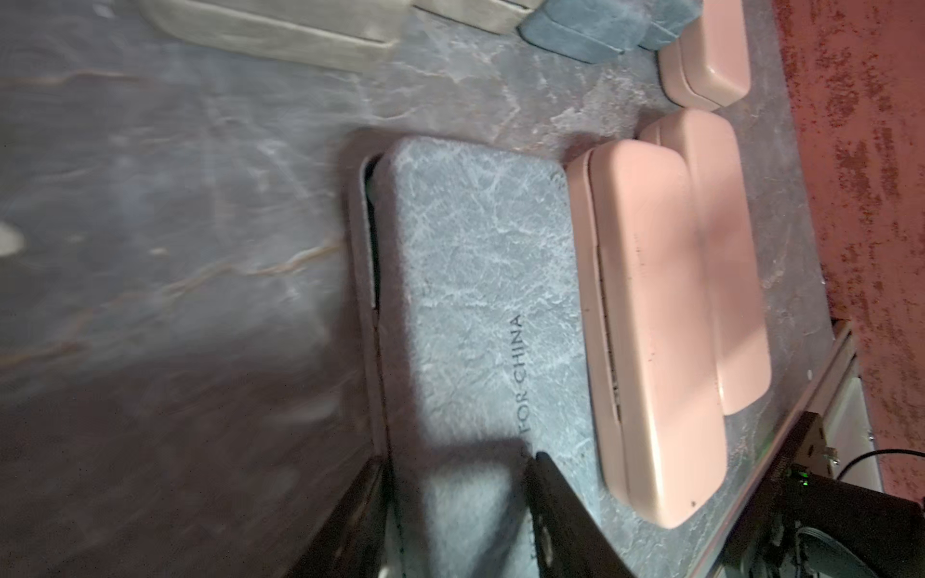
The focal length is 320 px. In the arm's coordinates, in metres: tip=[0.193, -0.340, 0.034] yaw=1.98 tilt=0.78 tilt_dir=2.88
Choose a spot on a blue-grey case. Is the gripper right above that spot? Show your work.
Blue-grey case: at (476, 275)
Spot straight below the gripper: (458, 470)
Error right in the picture ~ -0.001 m
Error up in the picture ~ 0.053 m
Picture right, in the arm's axes = (cos(yaw), sin(yaw)) = (cos(1.98), sin(1.98)) = (-0.398, 0.917)
Picture up, in the arm's axes = (-sin(yaw), cos(yaw)) = (-0.917, -0.398)
Move = error right * picture right + error up * picture up = -0.001 * (-0.398, 0.917) + 0.053 * (-0.917, -0.398) = (-0.048, -0.022) m
Target = tip + move = (0.193, -0.340) + (-0.048, -0.022) = (0.145, -0.362) m
Distance to move = sqrt((-0.048)**2 + (-0.022)**2) = 0.053 m
Lined up (within 0.02 m)? 0.053 >= 0.02, so no
